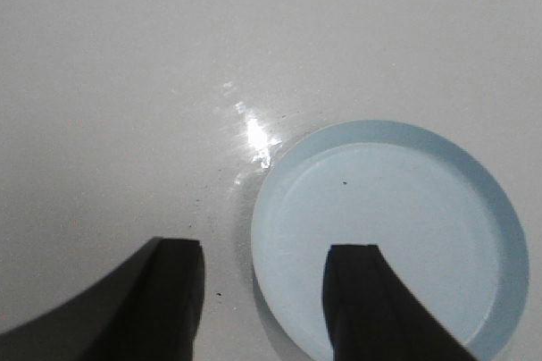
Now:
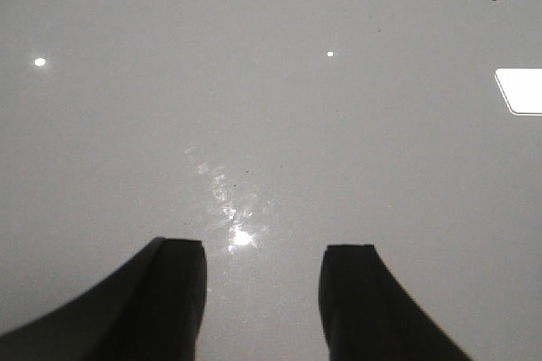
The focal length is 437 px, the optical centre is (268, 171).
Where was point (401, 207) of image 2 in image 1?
[442, 168]
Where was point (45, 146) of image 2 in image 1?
[73, 79]
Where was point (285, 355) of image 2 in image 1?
[315, 311]
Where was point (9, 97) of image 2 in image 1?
[31, 19]
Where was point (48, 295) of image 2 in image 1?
[87, 238]
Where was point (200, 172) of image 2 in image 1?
[234, 117]
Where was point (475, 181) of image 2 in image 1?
[524, 143]
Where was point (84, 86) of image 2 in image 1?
[109, 9]
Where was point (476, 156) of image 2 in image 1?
[529, 114]
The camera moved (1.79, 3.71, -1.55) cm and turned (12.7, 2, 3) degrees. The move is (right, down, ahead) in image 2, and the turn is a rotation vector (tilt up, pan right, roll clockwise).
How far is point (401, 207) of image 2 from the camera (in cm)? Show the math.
In image 1: (442, 168)
Lens distortion: small
Corrected for the turn = (442, 168) rotated by (-12.7, -2, -3) degrees = (430, 257)
Disparity in y = 257 - 207 = 50 px
Pixels from centre = 257 - 171 = 86 px
Depth = (focal length × move down - pixels from centre × move ahead) / disparity = (437 × 3.71 - 86 × (-1.55)) / 50 = (1621.27 - (-133.3)) / 50 = 1754.57 / 50 = 35.1 cm
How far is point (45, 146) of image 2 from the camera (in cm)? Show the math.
In image 1: (73, 79)
Lens distortion: small
Corrected for the turn = (73, 79) rotated by (-12.7, -2, -3) degrees = (56, 187)
Disparity in y = 187 - 146 = 41 px
Pixels from centre = 187 - 171 = 16 px
Depth = (focal length × move down - pixels from centre × move ahead) / disparity = (437 × 3.71 - 16 × (-1.55)) / 41 = (1621.27 - (-24.8)) / 41 = 1646.07 / 41 = 40.1 cm
